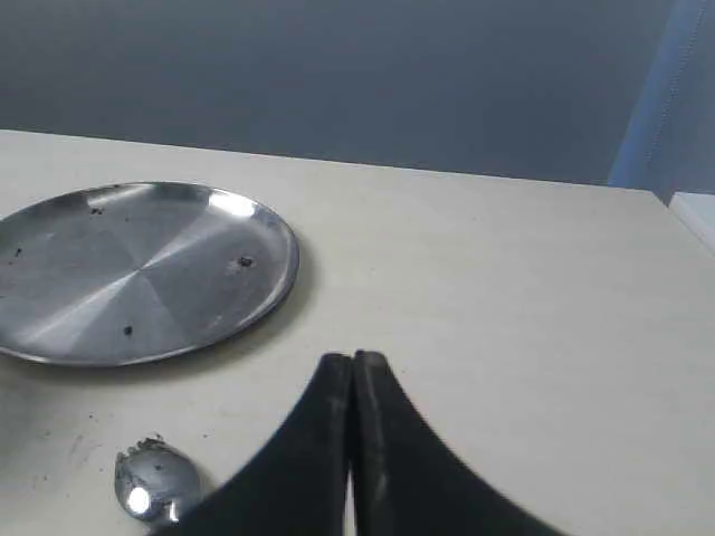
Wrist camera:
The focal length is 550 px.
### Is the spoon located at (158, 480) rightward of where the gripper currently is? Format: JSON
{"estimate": false}

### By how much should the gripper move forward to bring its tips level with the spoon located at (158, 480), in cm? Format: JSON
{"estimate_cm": 12.3}

